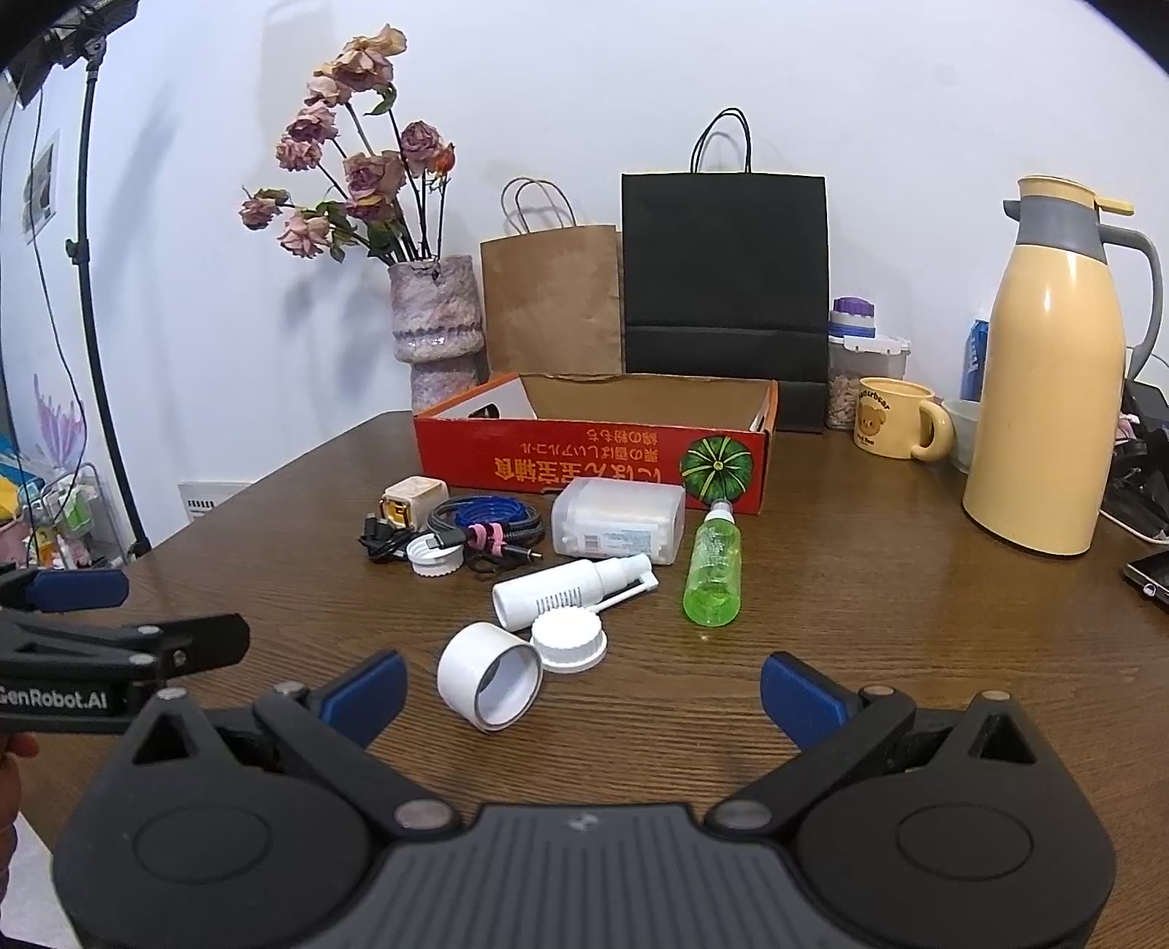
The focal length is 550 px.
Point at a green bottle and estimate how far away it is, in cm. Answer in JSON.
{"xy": [712, 598], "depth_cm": 29.3}
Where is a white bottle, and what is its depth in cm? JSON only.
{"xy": [582, 581], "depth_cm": 31.2}
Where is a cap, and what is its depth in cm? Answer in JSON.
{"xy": [570, 640], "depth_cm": 27.5}
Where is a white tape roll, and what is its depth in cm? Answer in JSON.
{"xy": [505, 683], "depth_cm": 25.5}
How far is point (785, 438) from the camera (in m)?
0.621
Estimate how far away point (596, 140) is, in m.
0.636
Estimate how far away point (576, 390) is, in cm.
67.7
